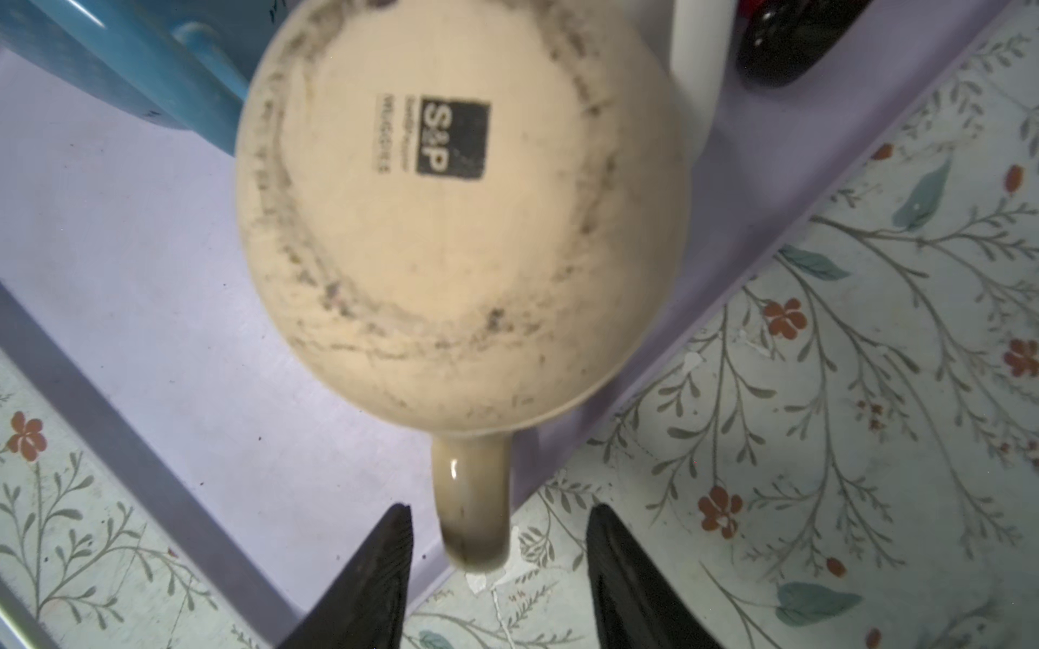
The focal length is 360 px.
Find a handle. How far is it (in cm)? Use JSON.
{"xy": [471, 461], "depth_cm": 7.7}
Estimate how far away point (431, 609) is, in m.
0.151
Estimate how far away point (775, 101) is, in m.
0.136
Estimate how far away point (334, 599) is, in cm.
6.4
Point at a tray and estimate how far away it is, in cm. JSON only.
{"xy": [138, 334], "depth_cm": 14.8}
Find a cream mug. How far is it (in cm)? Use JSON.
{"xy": [467, 147], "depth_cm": 5.4}
